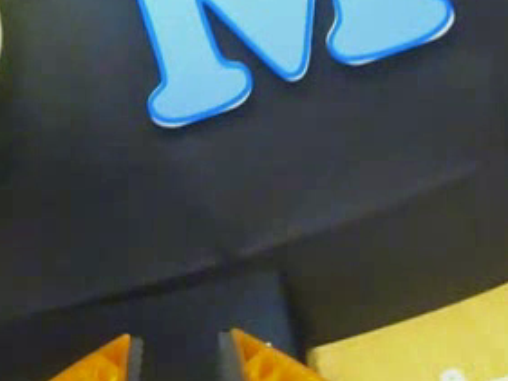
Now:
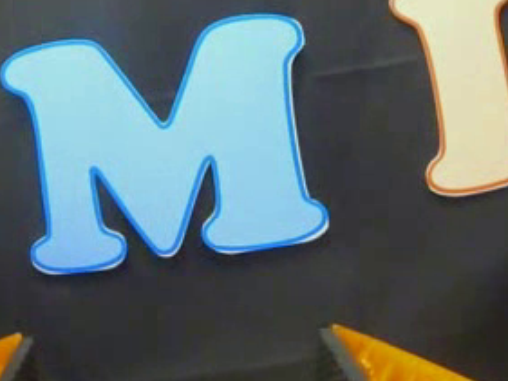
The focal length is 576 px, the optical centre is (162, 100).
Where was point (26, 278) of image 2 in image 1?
[147, 138]
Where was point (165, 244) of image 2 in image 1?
[291, 65]
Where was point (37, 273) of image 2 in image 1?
[158, 129]
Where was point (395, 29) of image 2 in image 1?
out of view
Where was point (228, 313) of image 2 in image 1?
[374, 133]
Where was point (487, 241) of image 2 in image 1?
out of view
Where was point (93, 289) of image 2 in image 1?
[223, 135]
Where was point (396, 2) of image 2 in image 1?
out of view
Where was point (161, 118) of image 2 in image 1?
out of view
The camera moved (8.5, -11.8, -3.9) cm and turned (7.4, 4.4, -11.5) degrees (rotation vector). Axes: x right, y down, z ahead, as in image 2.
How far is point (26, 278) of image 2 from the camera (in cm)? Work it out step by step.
In image 1: (147, 138)
Lens distortion: too large to triangulate
Depth by eye: about 61.1 cm
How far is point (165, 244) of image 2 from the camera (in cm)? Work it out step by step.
In image 1: (291, 65)
Lens distortion: too large to triangulate
Depth by eye: about 60.2 cm
